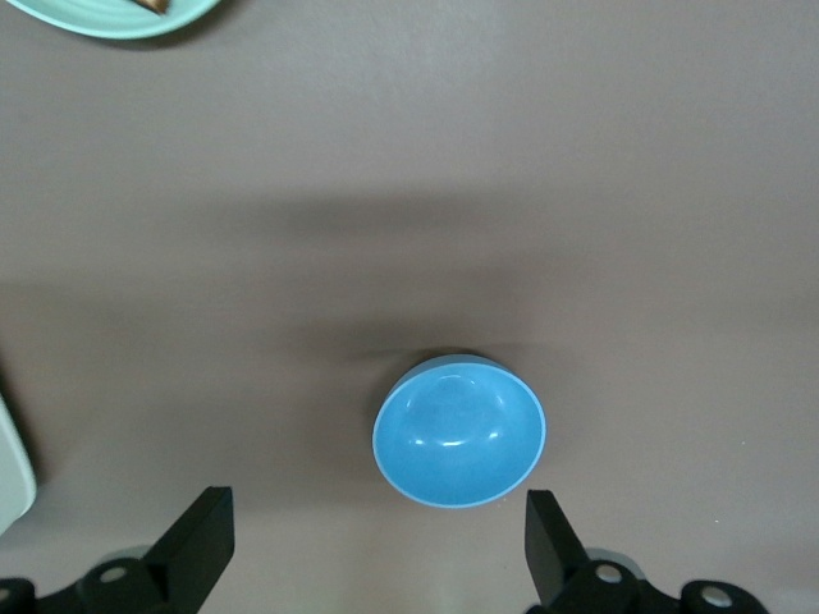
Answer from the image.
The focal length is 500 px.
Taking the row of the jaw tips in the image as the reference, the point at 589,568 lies below it.
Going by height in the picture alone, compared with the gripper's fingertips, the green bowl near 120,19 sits higher.
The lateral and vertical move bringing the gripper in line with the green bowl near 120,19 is 16.8 cm left and 22.8 cm up.
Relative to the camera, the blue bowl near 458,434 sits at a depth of 42.9 cm.
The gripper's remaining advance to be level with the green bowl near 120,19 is 15.5 cm.
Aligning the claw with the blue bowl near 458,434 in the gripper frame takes 4.9 cm right and 6.6 cm down.
